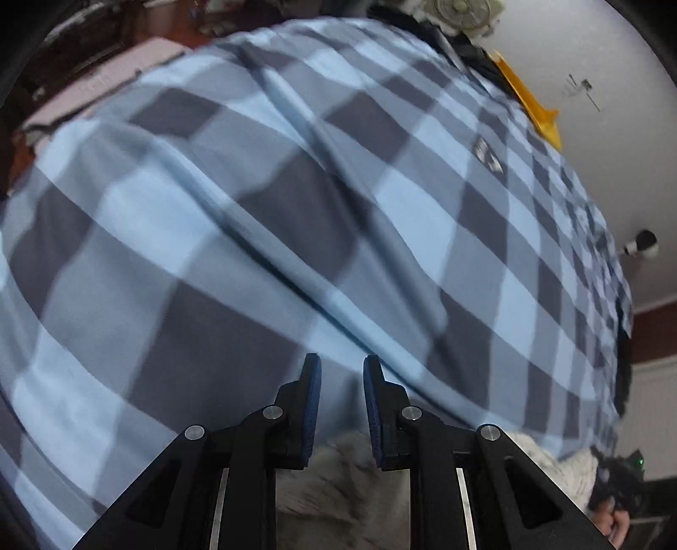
pale fuzzy cloth visible	Y.
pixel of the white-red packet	White-red packet not visible.
